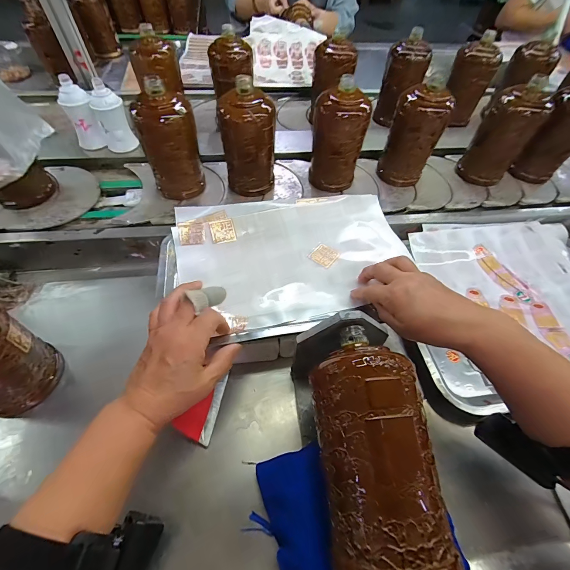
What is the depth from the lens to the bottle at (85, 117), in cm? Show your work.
Edge pixels: (60, 74), (99, 150)
Physical size parallel to the image plane ≈ 16.6 cm
Apparent size = √((99 - 60)² + (150 - 74)²) = 85 px
Focal length ≈ 290 px
Distance from the camera = focal length · physical size / apparent size = 290 · 16.6 / 85 = 56.6 cm
